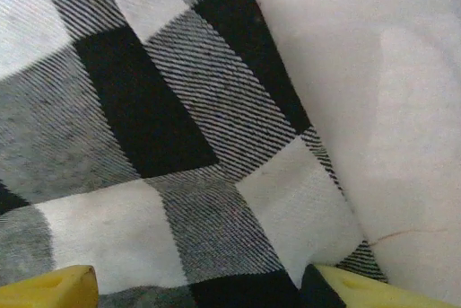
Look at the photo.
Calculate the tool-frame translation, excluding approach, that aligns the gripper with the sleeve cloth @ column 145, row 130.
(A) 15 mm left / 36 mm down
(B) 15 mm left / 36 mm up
(B)
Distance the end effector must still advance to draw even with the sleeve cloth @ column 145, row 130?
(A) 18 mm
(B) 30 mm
(A)
